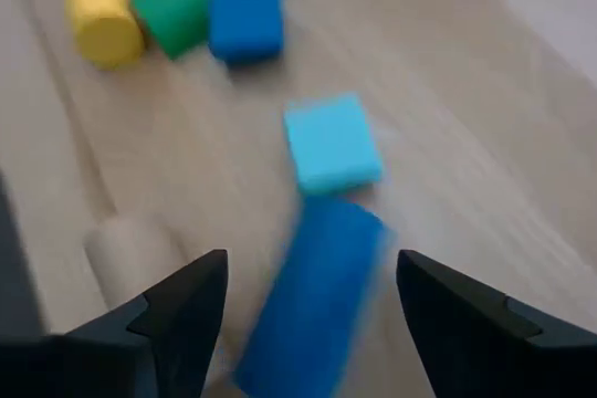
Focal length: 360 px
Input: Hauling the dark blue bar over to the tan cylinder @ (127, 253), which side of the dark blue bar is the leading side, right or left? Format: JSON
Output: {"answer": "left"}
Input: Reading the image from right to left, which do you come to first, the dark blue bar or the tan cylinder @ (127, 253)? Format: JSON
Output: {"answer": "the dark blue bar"}
